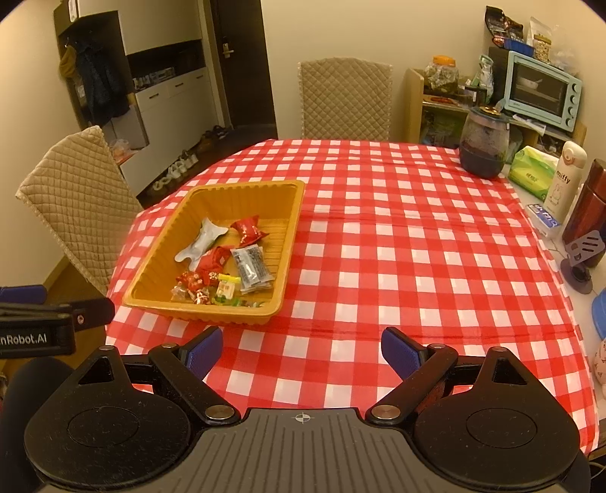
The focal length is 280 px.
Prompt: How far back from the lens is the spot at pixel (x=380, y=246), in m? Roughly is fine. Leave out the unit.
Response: 0.43

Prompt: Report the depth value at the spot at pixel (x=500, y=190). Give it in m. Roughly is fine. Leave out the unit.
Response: 0.53

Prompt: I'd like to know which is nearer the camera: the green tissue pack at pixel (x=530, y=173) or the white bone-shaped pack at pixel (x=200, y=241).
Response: white bone-shaped pack

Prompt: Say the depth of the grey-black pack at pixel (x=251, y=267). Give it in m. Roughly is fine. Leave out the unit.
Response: 0.39

